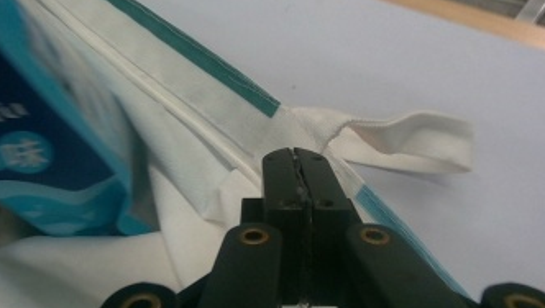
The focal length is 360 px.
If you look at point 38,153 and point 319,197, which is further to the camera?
point 38,153

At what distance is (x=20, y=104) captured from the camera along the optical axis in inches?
3.86

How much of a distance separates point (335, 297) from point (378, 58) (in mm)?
228

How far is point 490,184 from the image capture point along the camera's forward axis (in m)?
0.20

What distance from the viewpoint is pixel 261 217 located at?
0.287 ft

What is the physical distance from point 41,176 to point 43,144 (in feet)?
0.05

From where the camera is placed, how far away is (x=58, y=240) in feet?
0.50

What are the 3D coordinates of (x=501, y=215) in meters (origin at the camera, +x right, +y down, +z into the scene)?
(0.121, 0.033, 0.191)

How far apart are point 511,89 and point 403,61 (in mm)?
73

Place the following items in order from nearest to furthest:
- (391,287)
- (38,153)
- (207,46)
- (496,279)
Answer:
(391,287), (38,153), (496,279), (207,46)

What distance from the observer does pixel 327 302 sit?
8.0cm

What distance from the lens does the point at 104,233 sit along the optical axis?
151 mm

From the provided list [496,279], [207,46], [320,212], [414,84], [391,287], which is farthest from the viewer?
[207,46]

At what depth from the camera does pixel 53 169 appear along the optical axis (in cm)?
11.7

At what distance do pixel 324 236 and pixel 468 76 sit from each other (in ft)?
0.74

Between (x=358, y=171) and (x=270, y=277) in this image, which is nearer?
(x=270, y=277)

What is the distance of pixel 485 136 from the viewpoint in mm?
222

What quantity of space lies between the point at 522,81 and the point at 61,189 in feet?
0.92

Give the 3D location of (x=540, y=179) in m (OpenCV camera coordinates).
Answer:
(0.150, 0.014, 0.202)

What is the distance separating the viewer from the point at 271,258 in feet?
0.21

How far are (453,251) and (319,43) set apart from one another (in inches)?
7.17

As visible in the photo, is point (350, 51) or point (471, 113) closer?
point (471, 113)

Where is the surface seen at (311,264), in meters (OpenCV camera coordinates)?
(0.009, 0.025, 0.080)
